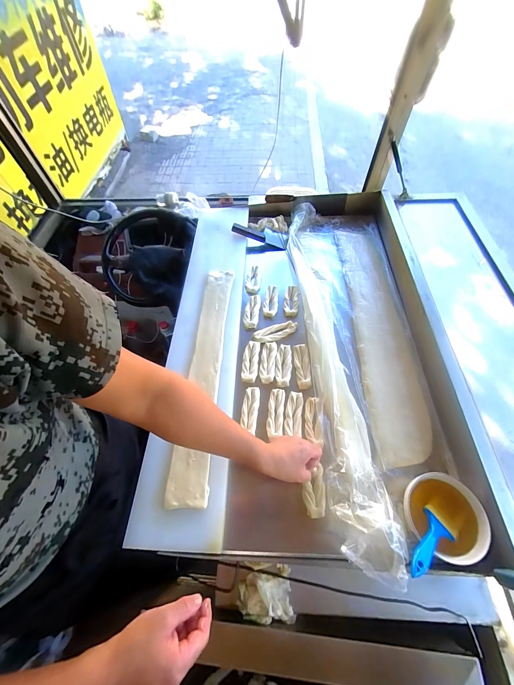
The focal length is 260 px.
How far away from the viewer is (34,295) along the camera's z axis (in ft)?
0.640

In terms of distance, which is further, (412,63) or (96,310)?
(412,63)

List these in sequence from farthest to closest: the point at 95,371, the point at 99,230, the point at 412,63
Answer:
the point at 99,230 → the point at 412,63 → the point at 95,371

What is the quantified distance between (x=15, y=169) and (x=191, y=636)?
228.5cm

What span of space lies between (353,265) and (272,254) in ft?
0.899

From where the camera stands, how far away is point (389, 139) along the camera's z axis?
2.945 ft

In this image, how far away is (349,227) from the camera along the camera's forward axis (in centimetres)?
93.5

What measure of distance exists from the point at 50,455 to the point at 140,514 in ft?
1.048

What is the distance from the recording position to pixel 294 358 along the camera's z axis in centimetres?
66.2

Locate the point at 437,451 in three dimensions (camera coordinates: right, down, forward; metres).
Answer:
(0.361, 0.218, 0.534)

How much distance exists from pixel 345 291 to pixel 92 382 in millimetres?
692

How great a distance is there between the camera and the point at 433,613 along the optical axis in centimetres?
45.9

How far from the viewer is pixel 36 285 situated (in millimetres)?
195

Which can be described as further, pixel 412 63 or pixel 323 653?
pixel 412 63

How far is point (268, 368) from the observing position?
0.649 m

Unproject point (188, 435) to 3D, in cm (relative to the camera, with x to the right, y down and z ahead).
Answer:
(-10.1, 13.5, 38.6)

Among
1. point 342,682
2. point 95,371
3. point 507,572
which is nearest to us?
point 95,371

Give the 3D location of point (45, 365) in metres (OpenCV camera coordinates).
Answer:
(-0.174, 0.018, 0.216)

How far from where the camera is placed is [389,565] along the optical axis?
41.0cm

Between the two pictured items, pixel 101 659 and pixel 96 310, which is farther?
pixel 101 659

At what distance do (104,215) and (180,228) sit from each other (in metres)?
0.492

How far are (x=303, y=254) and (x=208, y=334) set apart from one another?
416 millimetres

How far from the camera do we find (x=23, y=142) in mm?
1015
